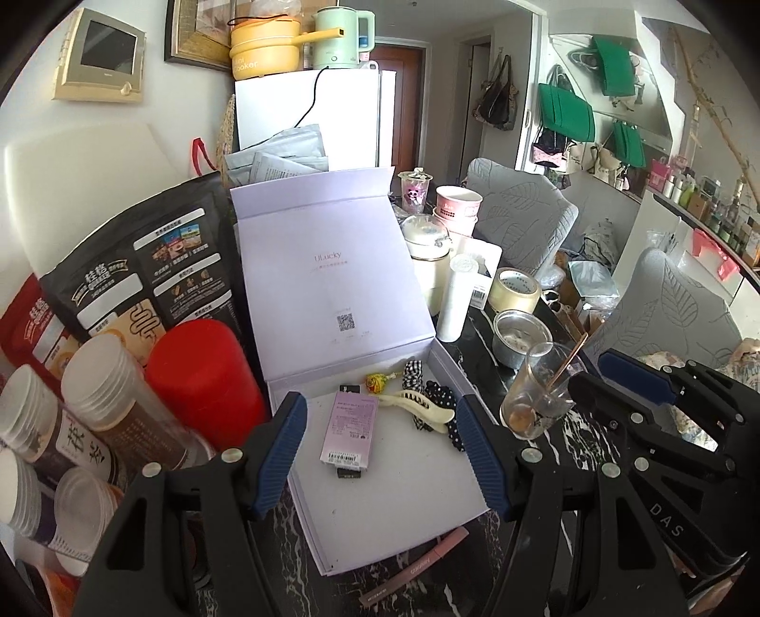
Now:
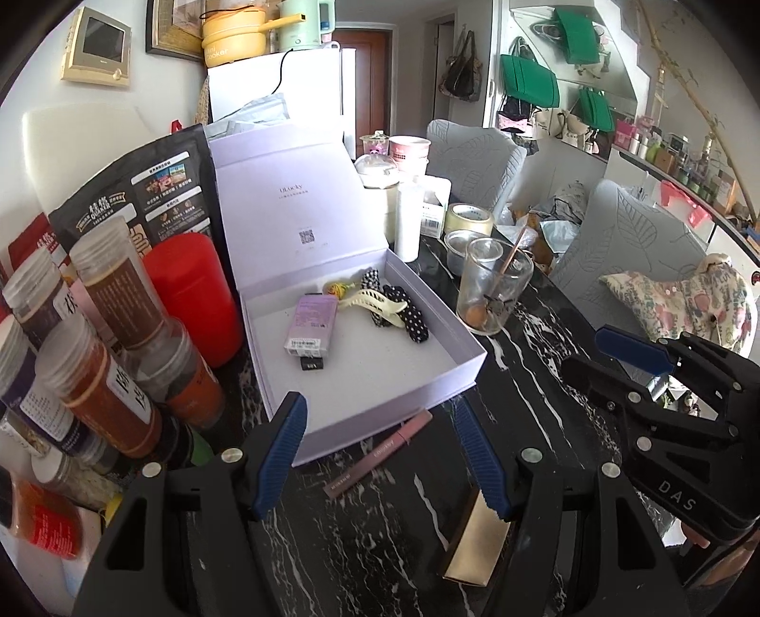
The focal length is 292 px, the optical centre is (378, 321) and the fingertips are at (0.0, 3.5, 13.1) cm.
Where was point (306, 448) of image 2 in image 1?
[341, 560]
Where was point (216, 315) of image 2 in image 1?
[241, 418]
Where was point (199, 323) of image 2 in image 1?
[221, 432]
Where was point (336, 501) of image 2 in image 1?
[370, 608]
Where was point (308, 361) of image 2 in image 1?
[345, 472]
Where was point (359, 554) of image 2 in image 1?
out of view
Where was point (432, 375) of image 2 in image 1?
[472, 488]
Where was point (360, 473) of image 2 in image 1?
[395, 587]
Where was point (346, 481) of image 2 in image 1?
[382, 594]
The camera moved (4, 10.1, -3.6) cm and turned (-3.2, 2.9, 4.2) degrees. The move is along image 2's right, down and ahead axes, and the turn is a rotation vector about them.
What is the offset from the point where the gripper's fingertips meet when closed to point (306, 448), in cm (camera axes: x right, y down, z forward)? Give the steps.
Same point in image 1: (341, 560)
Lens distortion: too large to triangulate
Depth by eye ≈ 23.7 cm
Right of the camera ≈ -6.4 cm
Down from the camera ≈ 11.3 cm
Offset = (right, down, depth) − fingertips = (-6.4, 11.3, 23.7) − (0.0, 3.5, 13.1) = (-6.4, 7.8, 10.6) cm
Between the fingers? no
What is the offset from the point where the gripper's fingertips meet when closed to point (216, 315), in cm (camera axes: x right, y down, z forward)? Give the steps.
Same point in image 1: (241, 418)
Lens distortion: too large to triangulate
Depth by eye ≈ 28.9 cm
Right of the camera ≈ -17.9 cm
Down from the camera ≈ -0.7 cm
Offset = (right, down, depth) − fingertips = (-17.9, -0.7, 28.9) − (0.0, 3.5, 13.1) = (-17.9, -4.2, 15.8) cm
Between the fingers? no
